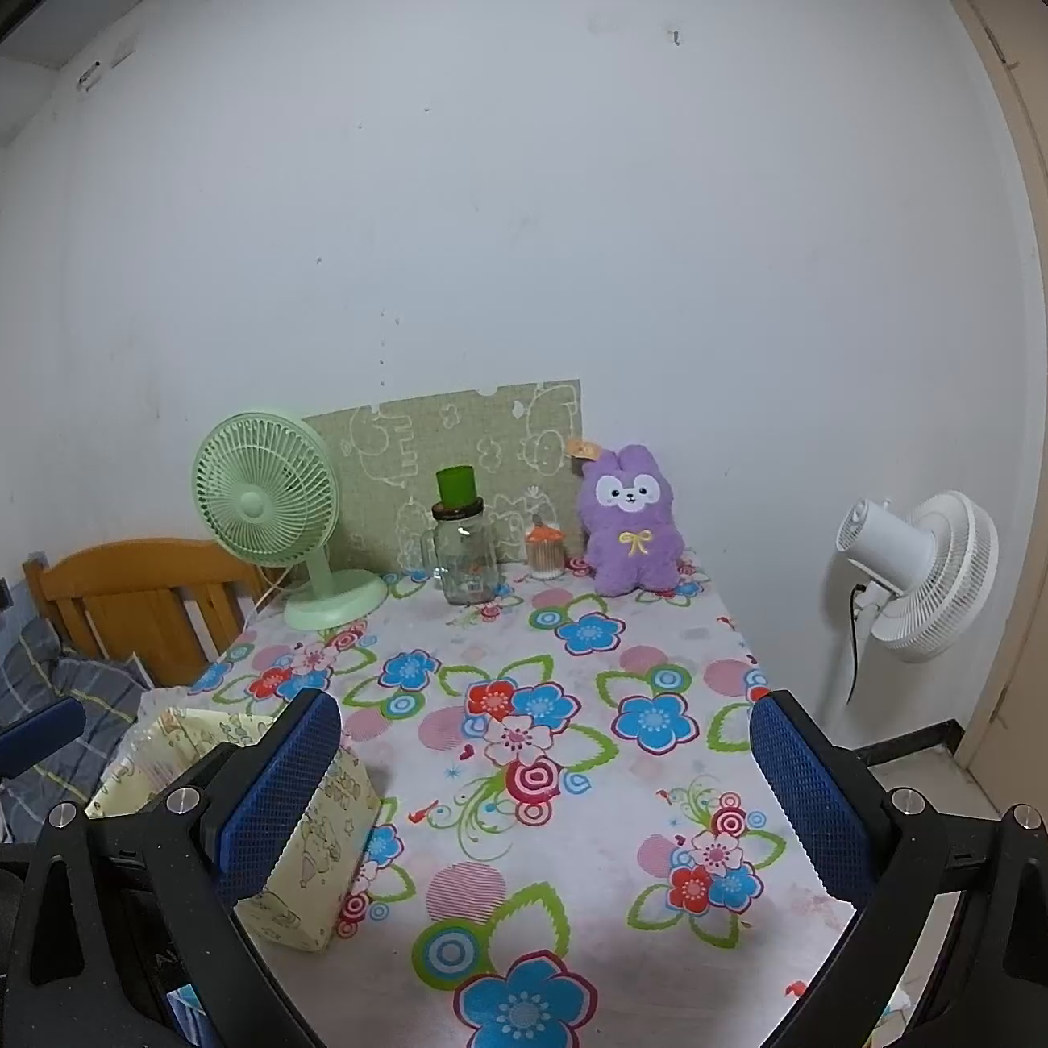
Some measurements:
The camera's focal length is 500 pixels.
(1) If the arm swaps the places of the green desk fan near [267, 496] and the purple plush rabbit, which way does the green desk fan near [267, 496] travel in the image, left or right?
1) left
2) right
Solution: 2)
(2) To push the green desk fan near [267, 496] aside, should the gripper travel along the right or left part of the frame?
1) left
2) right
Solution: 1)
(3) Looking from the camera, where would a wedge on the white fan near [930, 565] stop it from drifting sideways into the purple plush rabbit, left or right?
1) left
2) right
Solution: 1)
